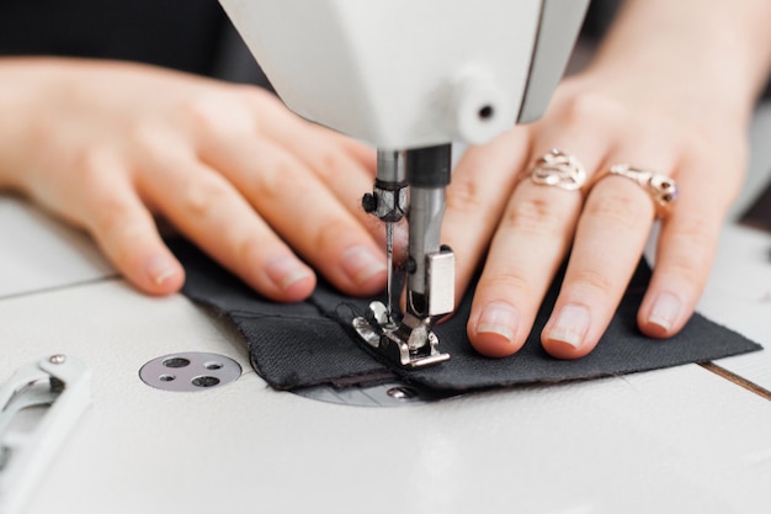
- Distance from camera to the spot at pixel column 233, row 367: does it exceed 200 millimetres?
- yes
- From where the camera stands, is the gold ring at column 650, row 185 or the presser foot at column 398, row 339 closer?
- the presser foot
- Where along the depth axis is the sewing machine needle, counting from the camera? (in mm) Spell it out.
- three hundred twenty-six millimetres
- Let me know the depth of the black fabric at column 349, row 359. (in mm) Spell it out.
- three hundred thirty-three millimetres
- Need the farther of the spot at pixel column 429, row 174 and the spot at pixel column 285, row 164 from the camera.
- the spot at pixel column 285, row 164
- Work out how far the presser foot at column 398, row 339 is from the black fabric at column 349, row 359. (in mm) Spell it out.
- fourteen millimetres
- Depth reading at the spot at pixel column 607, row 289? (in mm) Spell it out.
- three hundred fifty-three millimetres
